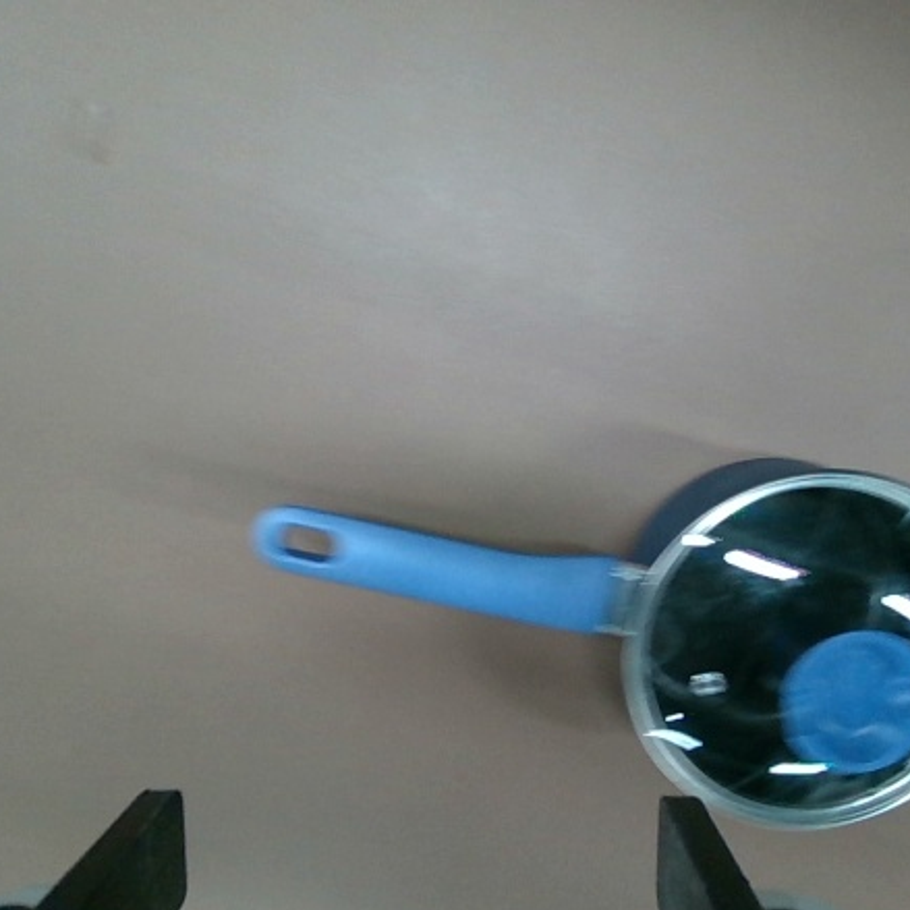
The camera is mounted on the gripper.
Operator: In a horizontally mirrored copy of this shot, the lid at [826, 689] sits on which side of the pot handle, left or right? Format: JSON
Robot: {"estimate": "left"}
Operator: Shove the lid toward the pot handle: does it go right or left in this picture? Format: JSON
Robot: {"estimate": "left"}
